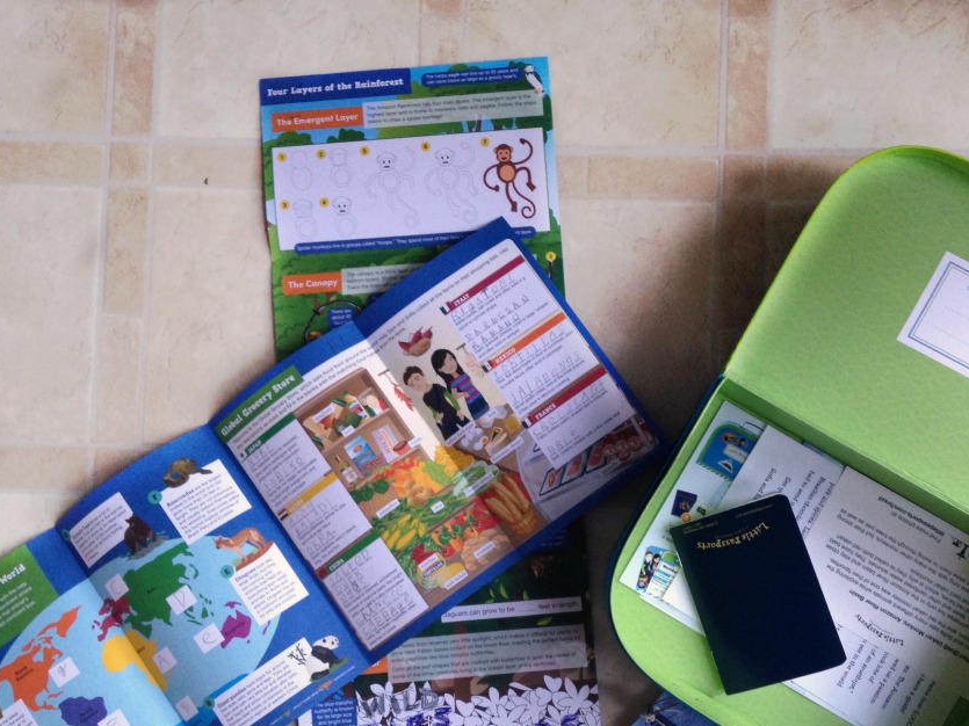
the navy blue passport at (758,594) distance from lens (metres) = 0.83
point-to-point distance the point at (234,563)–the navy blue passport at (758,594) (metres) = 0.40
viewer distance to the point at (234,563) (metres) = 0.93
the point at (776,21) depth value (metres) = 0.95
